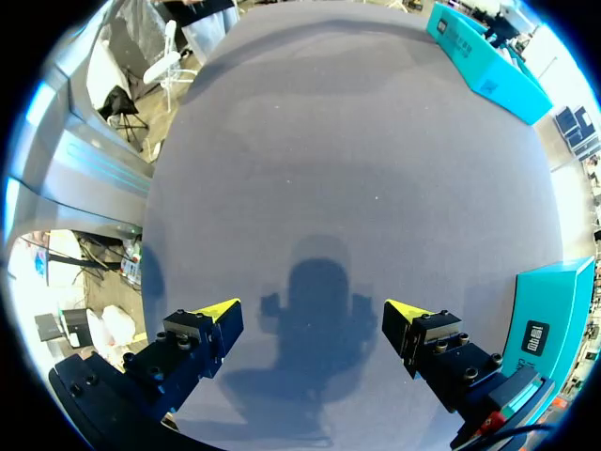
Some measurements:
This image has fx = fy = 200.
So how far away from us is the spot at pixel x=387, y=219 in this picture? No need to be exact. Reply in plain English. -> I'd estimate 0.23 metres.
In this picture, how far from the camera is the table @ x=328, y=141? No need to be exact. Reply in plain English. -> I'd estimate 0.24 metres.
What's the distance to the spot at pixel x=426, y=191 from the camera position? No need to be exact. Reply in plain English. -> 0.23 metres from the camera.
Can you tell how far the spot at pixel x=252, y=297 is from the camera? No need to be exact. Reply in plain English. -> Estimated at 0.22 metres.
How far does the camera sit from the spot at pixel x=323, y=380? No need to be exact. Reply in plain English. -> Around 0.20 metres.
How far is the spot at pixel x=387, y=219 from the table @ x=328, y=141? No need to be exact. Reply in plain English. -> They're about 0.13 metres apart.
